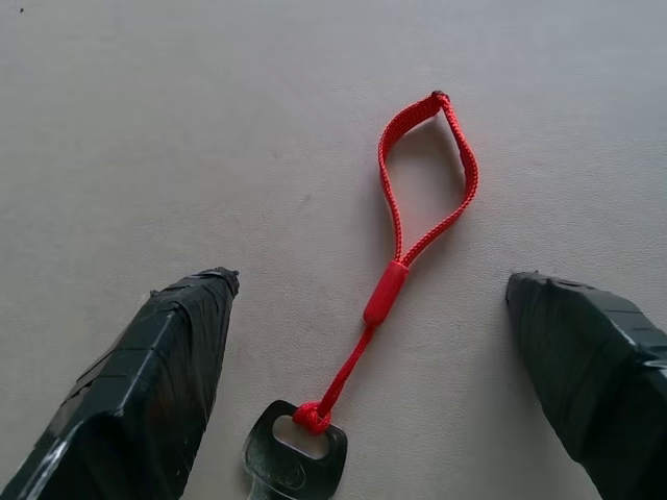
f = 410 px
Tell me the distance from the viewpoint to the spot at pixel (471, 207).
around 113 millimeters
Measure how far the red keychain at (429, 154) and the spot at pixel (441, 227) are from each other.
around 27 millimeters
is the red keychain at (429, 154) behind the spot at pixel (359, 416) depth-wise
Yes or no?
yes
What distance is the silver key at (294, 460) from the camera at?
around 92 millimeters
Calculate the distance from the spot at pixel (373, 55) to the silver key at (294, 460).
around 127 millimeters
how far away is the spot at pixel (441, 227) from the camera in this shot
around 107 millimeters
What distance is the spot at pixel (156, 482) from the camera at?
around 61 millimeters
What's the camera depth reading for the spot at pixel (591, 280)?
around 103 millimeters
